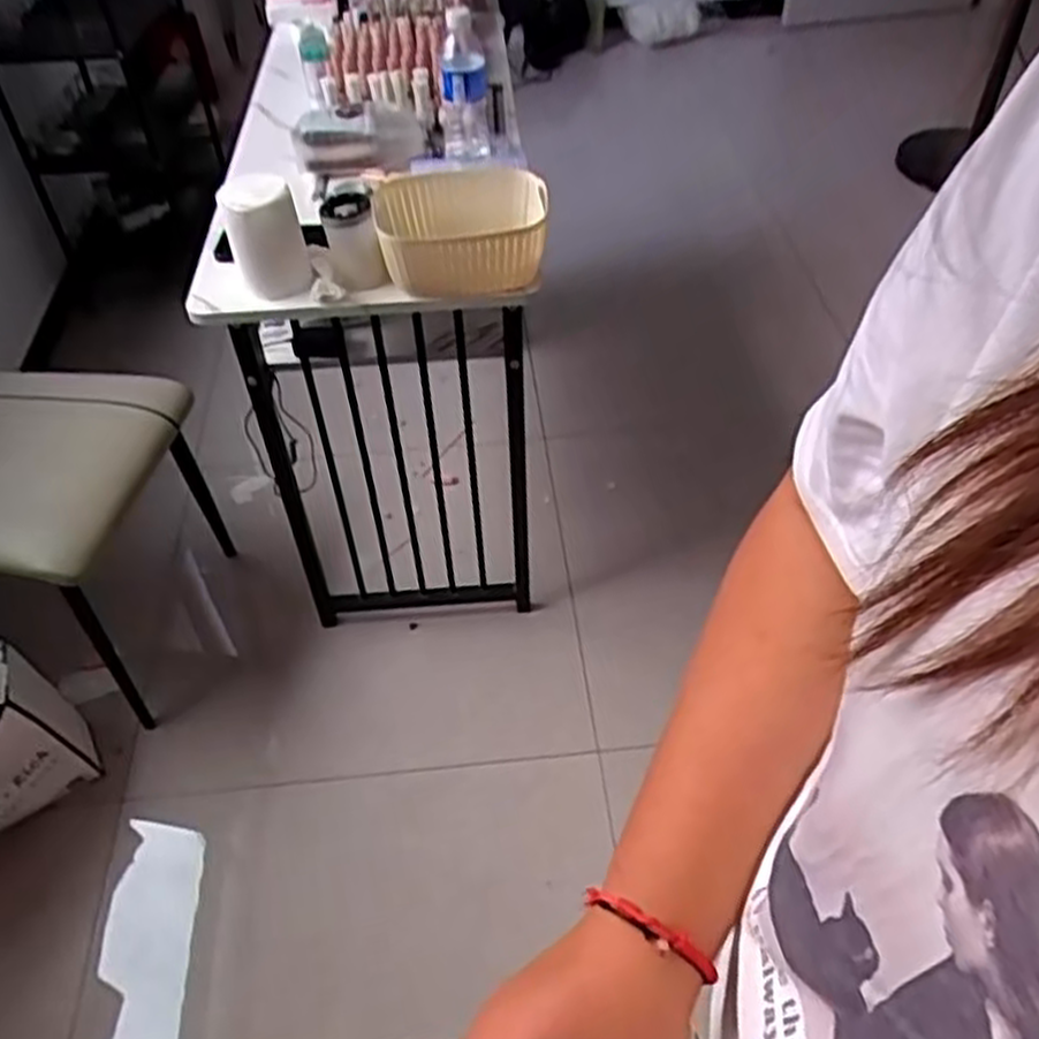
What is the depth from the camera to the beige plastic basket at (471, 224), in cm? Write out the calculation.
Edges: (375, 229), (547, 229)
Actual size across the line of sight ≈ 21.4 cm
Size in pixels = 547 - 375 = 172 px
Focal length ≈ 910 px
Depth = focal length × actual size / size in pixels = 910 × 21.4 / 172 = 113.2 cm
